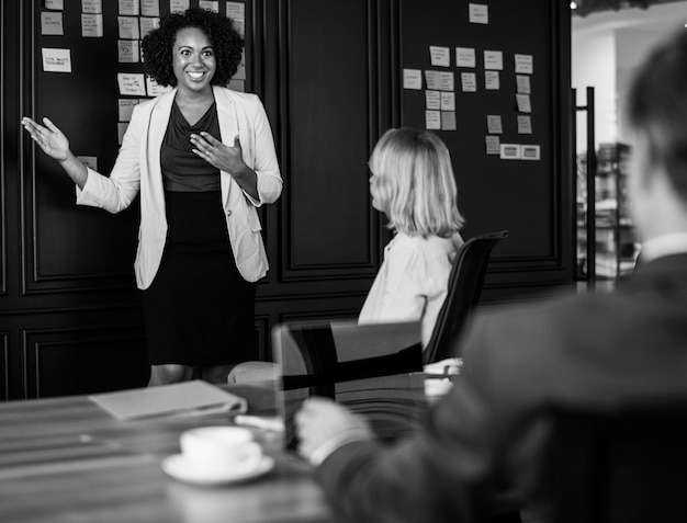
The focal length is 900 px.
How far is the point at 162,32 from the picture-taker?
155 inches

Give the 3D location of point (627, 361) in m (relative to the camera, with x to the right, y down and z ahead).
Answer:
(0.20, 0.07, 0.65)

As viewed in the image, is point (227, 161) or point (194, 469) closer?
point (194, 469)

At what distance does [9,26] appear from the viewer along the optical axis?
158 inches

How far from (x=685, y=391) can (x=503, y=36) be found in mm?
4914

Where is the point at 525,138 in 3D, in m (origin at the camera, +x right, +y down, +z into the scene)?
(1.09, -0.74, 5.39)

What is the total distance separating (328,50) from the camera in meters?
4.77

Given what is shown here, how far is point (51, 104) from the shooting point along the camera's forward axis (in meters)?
4.11

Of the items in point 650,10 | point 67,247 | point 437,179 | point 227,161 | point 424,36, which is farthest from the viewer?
point 650,10

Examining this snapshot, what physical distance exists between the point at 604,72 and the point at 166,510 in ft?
32.1

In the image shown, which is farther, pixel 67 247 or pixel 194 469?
pixel 67 247

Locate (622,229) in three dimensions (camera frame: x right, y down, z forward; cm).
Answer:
(290, -33, 931)

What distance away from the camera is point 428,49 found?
5.04 meters

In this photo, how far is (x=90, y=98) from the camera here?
4.19 metres

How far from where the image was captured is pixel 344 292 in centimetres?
482

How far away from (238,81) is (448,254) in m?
2.26

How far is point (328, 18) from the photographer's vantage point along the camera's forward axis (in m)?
4.76

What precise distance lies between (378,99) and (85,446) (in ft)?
12.1

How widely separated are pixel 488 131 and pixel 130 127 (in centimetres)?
227

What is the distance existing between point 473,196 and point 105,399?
373cm

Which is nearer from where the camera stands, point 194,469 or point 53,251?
point 194,469

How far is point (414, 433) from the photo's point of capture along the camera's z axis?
144 cm

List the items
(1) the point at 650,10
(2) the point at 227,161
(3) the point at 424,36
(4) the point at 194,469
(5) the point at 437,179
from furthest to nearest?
1. (1) the point at 650,10
2. (3) the point at 424,36
3. (2) the point at 227,161
4. (5) the point at 437,179
5. (4) the point at 194,469
